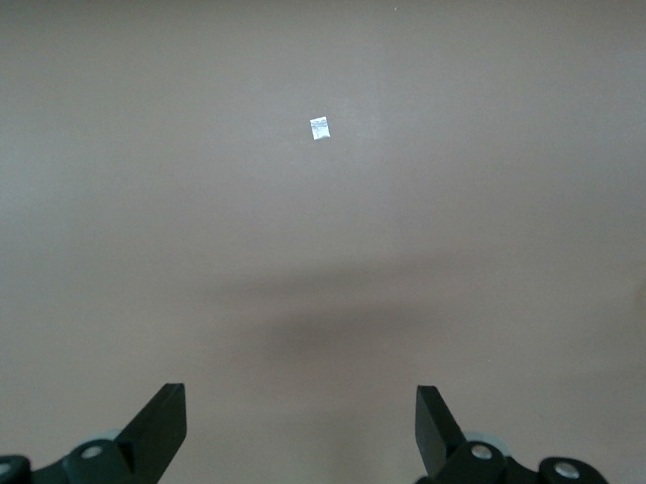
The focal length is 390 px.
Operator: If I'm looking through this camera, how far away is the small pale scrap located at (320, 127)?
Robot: 57.1 centimetres
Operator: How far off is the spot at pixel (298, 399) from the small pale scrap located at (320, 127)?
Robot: 43.1 centimetres
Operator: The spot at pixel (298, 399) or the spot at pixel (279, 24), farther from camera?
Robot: The spot at pixel (298, 399)
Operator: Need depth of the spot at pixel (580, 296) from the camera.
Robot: 60.2 centimetres
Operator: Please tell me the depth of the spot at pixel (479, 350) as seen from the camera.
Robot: 61.8 centimetres
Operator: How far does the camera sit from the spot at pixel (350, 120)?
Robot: 56.9 centimetres
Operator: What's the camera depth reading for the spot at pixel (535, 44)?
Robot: 54.8 centimetres
